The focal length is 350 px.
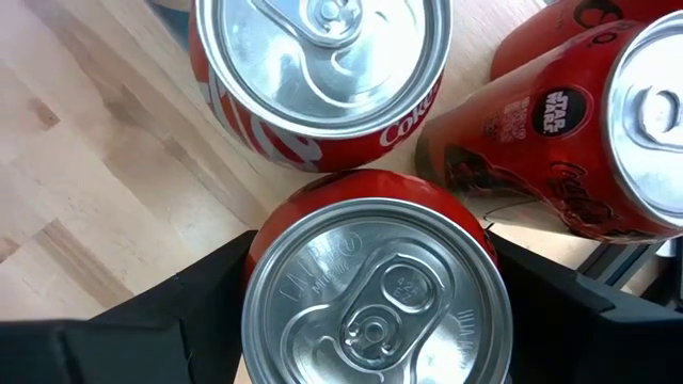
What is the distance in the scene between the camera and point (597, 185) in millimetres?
88

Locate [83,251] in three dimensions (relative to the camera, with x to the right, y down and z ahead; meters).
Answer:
(-0.164, 0.040, 0.221)

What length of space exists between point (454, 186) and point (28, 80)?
0.26 metres

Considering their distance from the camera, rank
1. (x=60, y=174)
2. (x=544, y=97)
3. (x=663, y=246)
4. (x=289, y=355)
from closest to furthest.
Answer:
1. (x=289, y=355)
2. (x=544, y=97)
3. (x=60, y=174)
4. (x=663, y=246)

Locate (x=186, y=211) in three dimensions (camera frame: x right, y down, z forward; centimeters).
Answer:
(-10.1, 1.5, 22.9)

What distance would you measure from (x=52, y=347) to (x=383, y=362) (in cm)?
5.5

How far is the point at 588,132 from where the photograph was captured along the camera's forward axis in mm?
86

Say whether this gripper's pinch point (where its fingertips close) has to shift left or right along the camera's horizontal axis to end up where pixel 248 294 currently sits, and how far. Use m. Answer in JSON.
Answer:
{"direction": "left", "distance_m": 0.029}

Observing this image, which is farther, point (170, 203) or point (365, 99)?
point (170, 203)

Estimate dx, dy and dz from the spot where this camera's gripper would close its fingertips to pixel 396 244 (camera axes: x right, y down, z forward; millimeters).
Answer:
(1, -7, -38)

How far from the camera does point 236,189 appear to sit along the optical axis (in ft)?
0.76

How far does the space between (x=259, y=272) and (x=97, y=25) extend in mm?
239

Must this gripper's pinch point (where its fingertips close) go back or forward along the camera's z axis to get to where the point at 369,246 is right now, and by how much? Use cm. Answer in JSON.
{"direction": "back", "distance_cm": 3.8}

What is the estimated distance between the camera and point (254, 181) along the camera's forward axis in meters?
0.23

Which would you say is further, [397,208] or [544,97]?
[544,97]

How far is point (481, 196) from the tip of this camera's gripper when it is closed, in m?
0.06

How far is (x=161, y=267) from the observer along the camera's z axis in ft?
0.75

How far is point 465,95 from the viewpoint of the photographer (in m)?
0.25

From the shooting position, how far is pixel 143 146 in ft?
0.74

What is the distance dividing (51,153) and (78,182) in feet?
0.08

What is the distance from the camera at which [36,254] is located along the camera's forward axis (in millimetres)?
218

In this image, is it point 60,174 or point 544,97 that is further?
point 60,174

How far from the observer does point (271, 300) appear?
7.0cm

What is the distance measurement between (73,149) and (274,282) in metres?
0.22

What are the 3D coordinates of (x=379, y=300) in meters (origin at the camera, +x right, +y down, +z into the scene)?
(0.008, 0.023, 0.071)

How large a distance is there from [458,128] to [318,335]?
0.11 metres

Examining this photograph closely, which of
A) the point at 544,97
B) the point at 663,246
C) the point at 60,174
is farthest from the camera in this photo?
the point at 663,246
